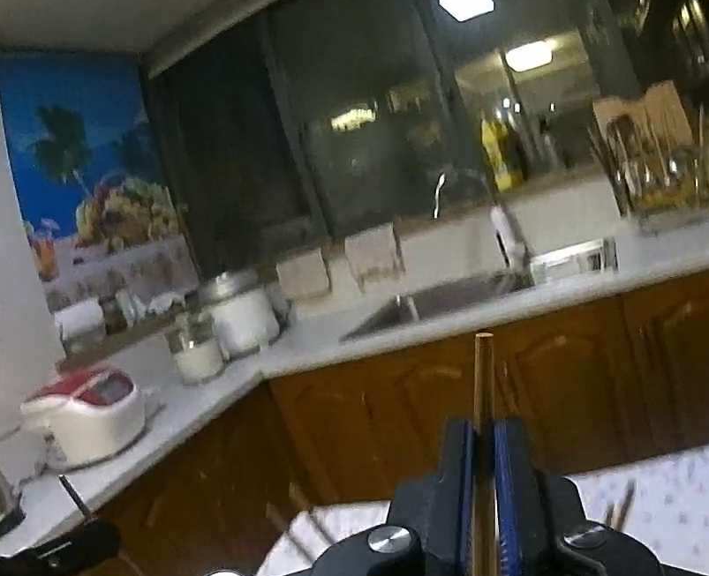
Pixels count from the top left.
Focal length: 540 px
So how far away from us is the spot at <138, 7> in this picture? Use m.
1.93 meters
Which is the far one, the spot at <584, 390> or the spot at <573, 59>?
The spot at <573, 59>
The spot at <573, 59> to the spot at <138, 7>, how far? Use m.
1.75 meters
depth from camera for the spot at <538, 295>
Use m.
1.27 meters
